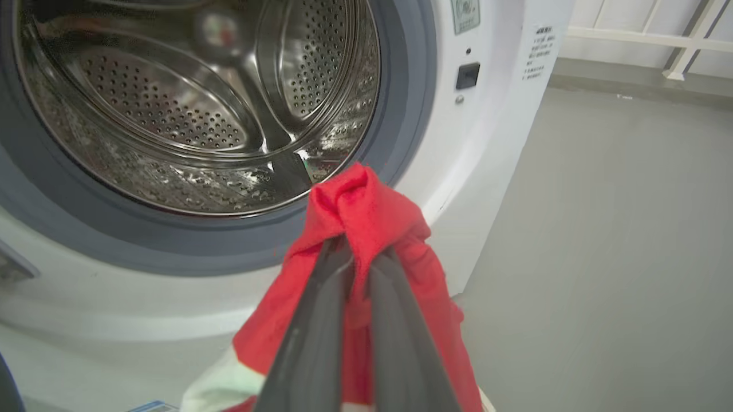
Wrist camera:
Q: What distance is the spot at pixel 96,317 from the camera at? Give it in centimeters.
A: 26.8 centimeters
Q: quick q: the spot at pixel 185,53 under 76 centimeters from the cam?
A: yep
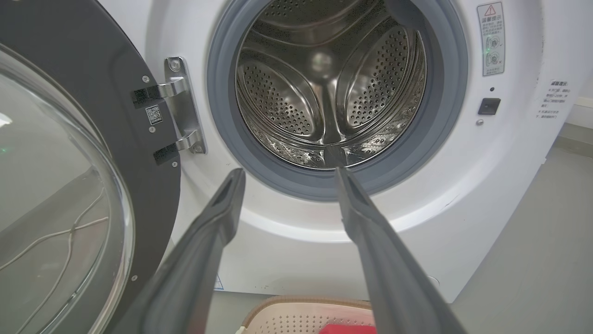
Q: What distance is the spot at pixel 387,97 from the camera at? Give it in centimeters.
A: 68.8 centimeters
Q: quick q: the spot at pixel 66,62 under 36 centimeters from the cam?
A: yep
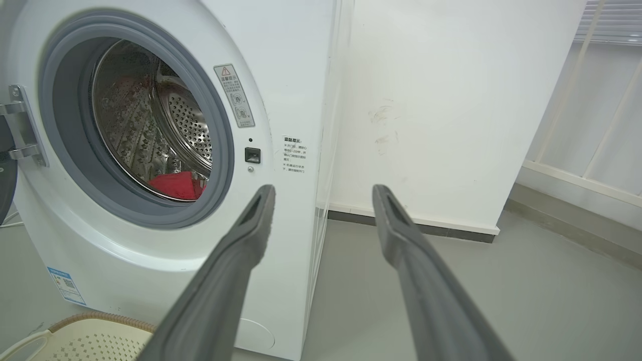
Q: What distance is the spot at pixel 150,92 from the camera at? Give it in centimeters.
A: 74.6 centimeters
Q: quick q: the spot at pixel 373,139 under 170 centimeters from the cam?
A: yep
